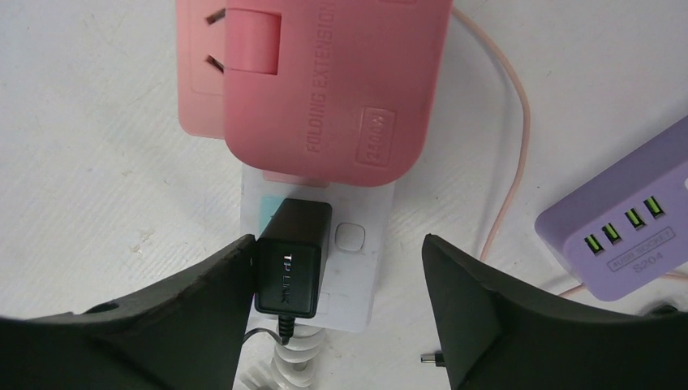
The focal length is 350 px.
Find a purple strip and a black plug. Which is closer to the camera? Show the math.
Purple strip: pixel (625, 227), depth ≈ 16.9 cm
Black plug: pixel (292, 260), depth ≈ 13.4 cm
Comparison: 13.4 < 16.9
Closer to the camera: black plug
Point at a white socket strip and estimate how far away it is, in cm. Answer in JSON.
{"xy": [353, 280], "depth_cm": 19.3}
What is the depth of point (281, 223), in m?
0.15
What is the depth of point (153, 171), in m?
0.21
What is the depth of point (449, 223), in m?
0.21
